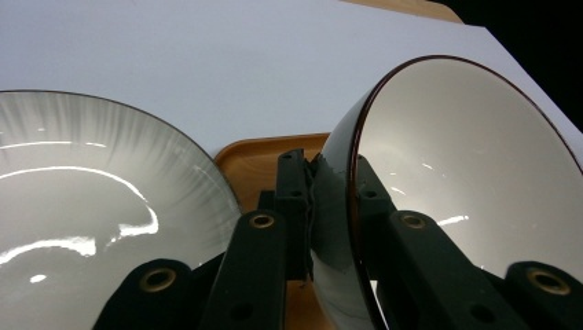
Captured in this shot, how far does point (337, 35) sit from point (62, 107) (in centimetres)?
29.5

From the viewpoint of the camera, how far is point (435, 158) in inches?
6.89

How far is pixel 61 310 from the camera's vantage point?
5.24 inches

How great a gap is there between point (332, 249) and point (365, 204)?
1.6cm

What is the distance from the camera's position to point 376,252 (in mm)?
78

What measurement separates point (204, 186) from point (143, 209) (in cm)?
3.6

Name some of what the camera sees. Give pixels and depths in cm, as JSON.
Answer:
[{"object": "bowl", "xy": [466, 179], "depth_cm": 17.3}]

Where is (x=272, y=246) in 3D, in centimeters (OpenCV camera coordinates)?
(-0.4, 1.7, 6.4)

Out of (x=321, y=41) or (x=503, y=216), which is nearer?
(x=503, y=216)

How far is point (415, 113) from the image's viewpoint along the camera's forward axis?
0.16 metres

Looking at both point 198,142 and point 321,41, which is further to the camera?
point 321,41

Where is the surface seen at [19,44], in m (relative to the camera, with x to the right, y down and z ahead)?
(-0.182, -0.081, 0.199)

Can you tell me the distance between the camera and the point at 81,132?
0.16 m

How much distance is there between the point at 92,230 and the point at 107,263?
0.77 inches

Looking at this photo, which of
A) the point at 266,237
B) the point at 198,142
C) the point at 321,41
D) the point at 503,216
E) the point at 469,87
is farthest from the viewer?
the point at 321,41

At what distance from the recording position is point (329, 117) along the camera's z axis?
273 mm

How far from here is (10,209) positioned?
14.5cm

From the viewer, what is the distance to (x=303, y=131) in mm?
252
